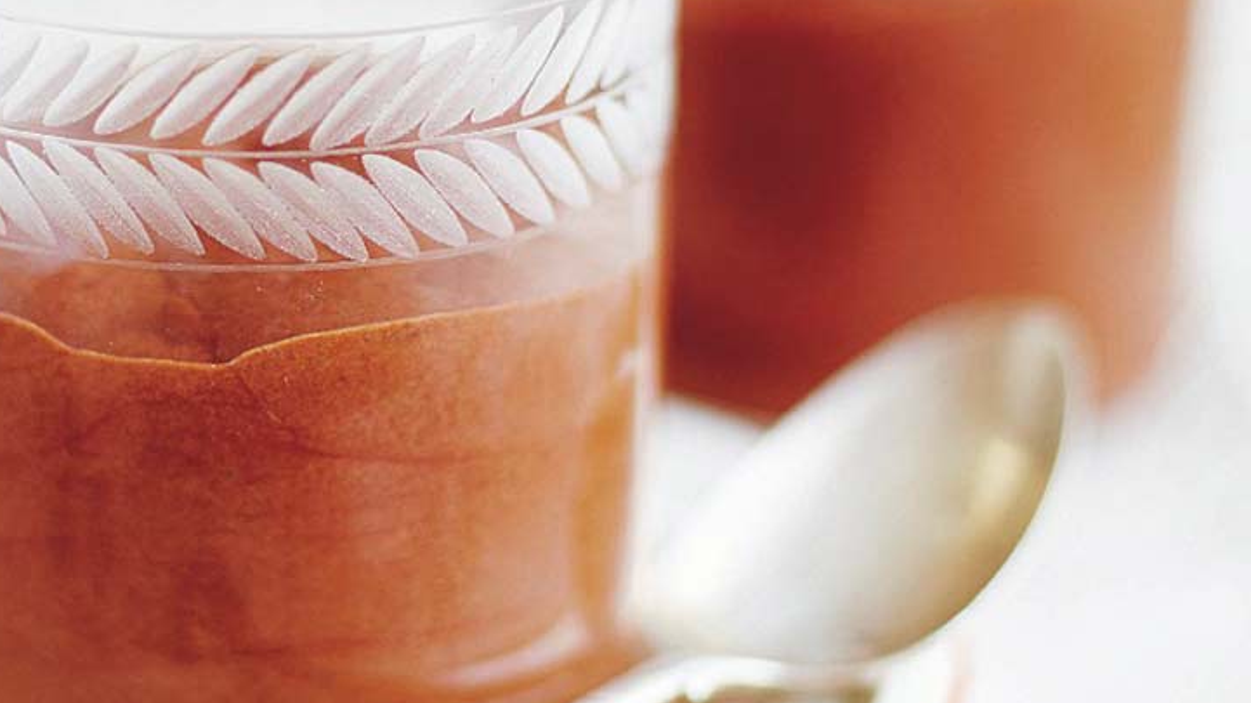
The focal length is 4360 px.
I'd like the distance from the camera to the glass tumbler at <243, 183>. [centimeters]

About 33.5 centimeters.

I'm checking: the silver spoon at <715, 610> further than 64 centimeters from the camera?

No.

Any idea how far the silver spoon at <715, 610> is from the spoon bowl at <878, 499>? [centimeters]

About 2.6 centimeters.

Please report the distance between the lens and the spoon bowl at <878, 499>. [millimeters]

About 392 millimeters.

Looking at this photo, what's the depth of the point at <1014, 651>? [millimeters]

About 398 millimeters.

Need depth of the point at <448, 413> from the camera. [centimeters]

About 34.4 centimeters.

